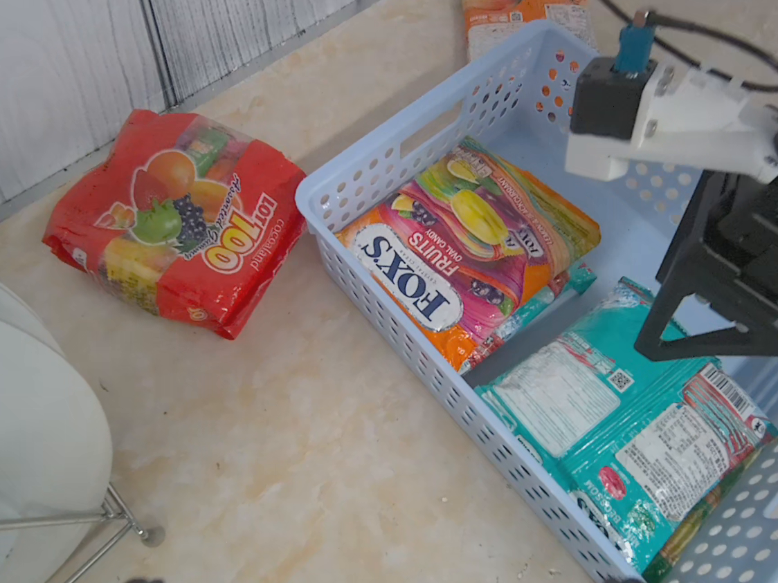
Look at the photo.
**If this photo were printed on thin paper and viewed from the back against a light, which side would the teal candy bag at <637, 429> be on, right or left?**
Left.

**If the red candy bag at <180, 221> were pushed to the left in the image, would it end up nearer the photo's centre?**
No.

